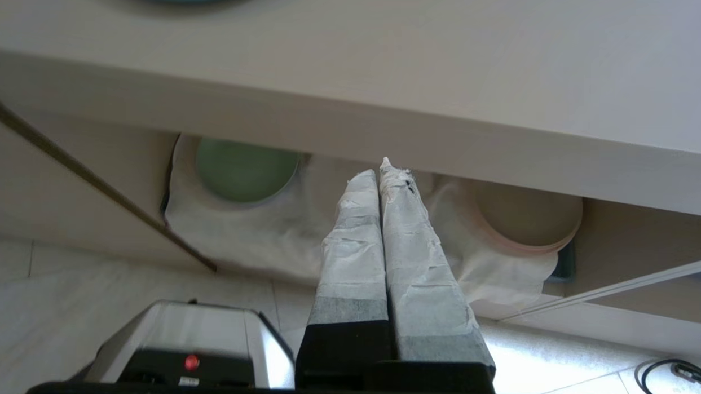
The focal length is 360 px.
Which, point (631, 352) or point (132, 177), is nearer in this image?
point (132, 177)

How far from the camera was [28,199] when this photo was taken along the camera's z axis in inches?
23.33

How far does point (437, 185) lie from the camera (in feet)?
2.237

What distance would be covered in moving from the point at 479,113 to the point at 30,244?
55.03 inches

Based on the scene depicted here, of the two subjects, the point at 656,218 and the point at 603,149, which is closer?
the point at 603,149

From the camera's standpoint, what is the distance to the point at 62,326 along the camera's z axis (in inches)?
39.72

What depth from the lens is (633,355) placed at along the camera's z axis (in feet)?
3.376

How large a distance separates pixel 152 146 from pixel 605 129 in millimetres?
646

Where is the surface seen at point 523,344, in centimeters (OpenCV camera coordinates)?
(50.1, 42.6, 103.3)

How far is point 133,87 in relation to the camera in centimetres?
25.5

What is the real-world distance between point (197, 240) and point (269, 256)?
5.93 inches

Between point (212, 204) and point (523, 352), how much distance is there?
93.8cm

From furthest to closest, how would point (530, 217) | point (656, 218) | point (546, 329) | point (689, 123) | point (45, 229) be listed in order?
1. point (546, 329)
2. point (45, 229)
3. point (530, 217)
4. point (656, 218)
5. point (689, 123)

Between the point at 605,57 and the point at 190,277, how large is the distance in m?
1.112

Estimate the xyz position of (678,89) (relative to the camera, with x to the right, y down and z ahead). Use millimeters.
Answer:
(220, -72, 240)

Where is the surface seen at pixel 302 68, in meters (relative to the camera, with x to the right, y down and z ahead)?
(-0.032, -0.085, 0.239)

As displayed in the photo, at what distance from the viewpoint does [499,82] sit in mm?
238

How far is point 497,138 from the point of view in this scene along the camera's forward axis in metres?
0.240

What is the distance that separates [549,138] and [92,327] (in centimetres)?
123.2

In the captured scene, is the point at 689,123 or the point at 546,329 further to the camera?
the point at 546,329

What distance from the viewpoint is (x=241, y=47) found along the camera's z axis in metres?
0.245

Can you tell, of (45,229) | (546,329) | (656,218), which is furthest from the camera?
(546,329)

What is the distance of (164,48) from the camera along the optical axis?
0.796ft
